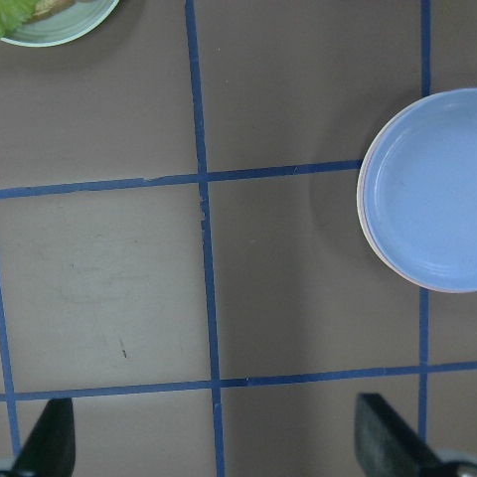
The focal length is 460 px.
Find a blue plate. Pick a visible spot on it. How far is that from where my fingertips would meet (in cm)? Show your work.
Where the fingertips would meet: pixel (211, 405), depth ≈ 16.0 cm
Blue plate: pixel (423, 198), depth ≈ 49.8 cm
Ahead = object depth − fingertip depth = 49.8 − 16.0 = 33.8 cm
Right of the fingertips ≈ 25.6 cm
Down from the fingertips ≈ -10.3 cm
Distance = √(ahead² + right² + down²) = √(33.8² + 25.6² + (-10.3)²) = 43.6 cm
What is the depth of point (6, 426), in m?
0.549
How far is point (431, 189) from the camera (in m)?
0.497
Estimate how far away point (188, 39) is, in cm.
48.0
